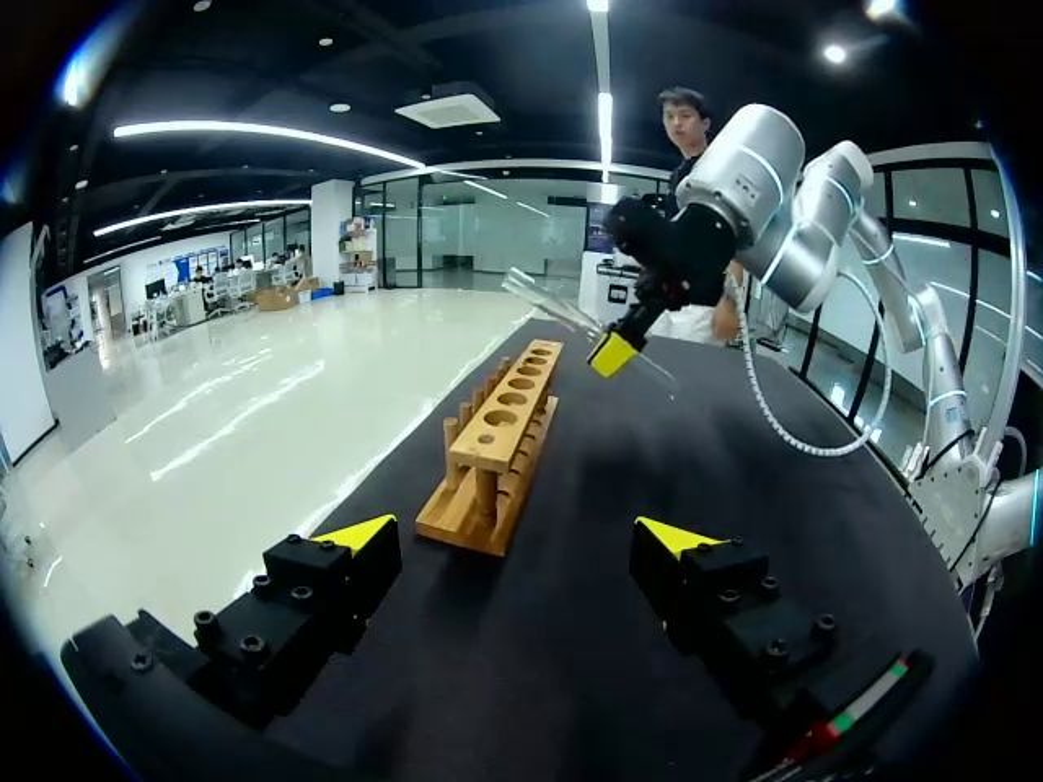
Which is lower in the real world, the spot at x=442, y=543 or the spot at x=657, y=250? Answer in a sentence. Of the spot at x=442, y=543 and the spot at x=657, y=250, the spot at x=442, y=543 is lower.
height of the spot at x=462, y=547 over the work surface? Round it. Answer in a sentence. The spot at x=462, y=547 is 0 cm above the work surface.
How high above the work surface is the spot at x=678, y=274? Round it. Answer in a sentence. The spot at x=678, y=274 is 19 cm above the work surface.
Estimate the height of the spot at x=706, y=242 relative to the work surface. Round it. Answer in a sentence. The spot at x=706, y=242 is 23 cm above the work surface.
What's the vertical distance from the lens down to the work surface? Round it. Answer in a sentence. The camera is 20 cm above the work surface.
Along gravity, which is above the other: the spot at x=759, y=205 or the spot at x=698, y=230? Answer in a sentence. Of the spot at x=759, y=205 and the spot at x=698, y=230, the spot at x=759, y=205 is higher.
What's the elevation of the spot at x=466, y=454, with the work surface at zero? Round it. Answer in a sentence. The spot at x=466, y=454 is 8 cm above the work surface.
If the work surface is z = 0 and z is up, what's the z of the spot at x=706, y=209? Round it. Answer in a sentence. Measured up from the work surface, the spot at x=706, y=209 is at 26 cm.
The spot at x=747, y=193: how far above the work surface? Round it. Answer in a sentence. Relative to the work surface, the height of the spot at x=747, y=193 is 29 cm.
